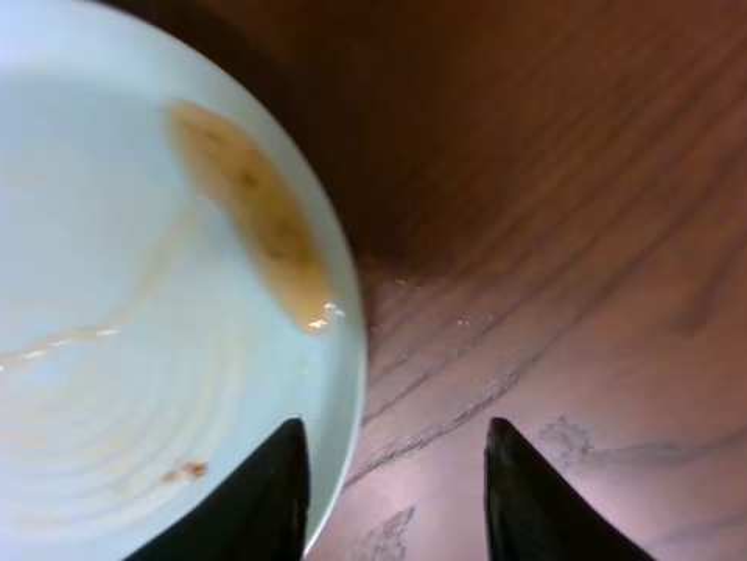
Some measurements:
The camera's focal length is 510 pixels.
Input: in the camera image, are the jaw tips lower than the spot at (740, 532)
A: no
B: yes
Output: A
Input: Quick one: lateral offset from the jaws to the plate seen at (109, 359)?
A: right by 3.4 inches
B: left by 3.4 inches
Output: B
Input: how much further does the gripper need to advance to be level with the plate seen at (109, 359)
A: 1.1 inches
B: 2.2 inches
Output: B
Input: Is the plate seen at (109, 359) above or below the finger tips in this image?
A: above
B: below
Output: A
